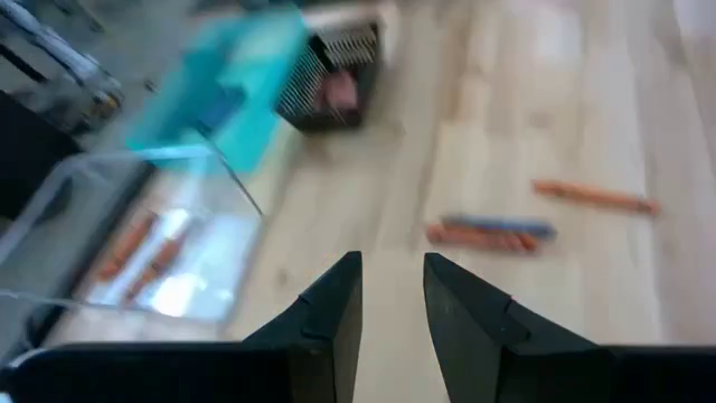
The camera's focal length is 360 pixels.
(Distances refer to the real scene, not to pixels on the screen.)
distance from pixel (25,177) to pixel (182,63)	2.0 meters
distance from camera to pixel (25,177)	1.9 meters
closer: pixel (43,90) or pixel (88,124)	pixel (88,124)
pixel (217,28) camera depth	0.6 meters
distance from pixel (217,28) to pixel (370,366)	0.6 meters
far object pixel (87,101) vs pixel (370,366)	pixel (87,101)
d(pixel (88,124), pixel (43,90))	0.9 meters
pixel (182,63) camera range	0.5 meters
